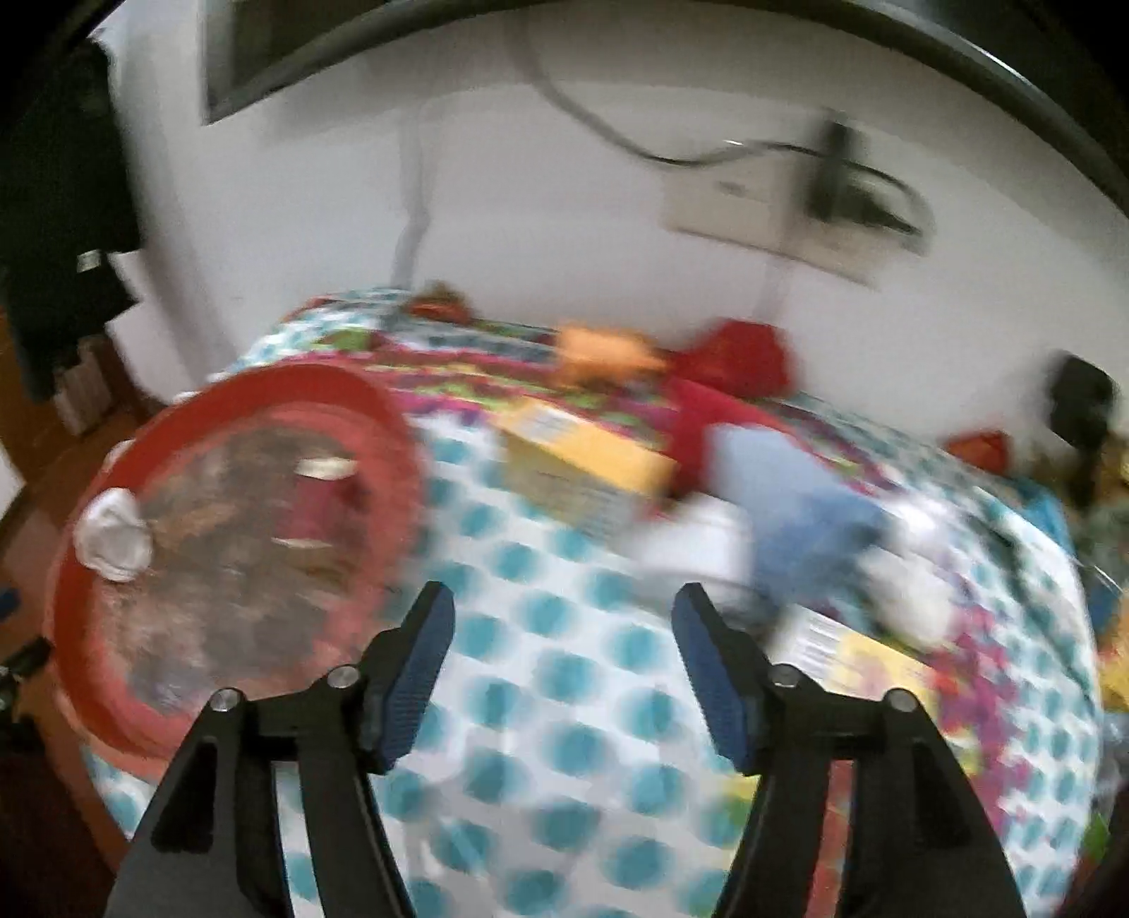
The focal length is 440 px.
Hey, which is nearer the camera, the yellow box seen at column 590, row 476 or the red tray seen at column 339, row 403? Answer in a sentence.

Of the two, the yellow box seen at column 590, row 476 and the red tray seen at column 339, row 403, the one nearest the camera is the yellow box.

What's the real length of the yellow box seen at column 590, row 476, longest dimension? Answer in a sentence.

Along its longest axis, the yellow box seen at column 590, row 476 measures 3.4 inches.

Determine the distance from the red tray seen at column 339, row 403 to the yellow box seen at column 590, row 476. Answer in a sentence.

The yellow box seen at column 590, row 476 lies at a distance from the red tray seen at column 339, row 403 of about 9.1 inches.

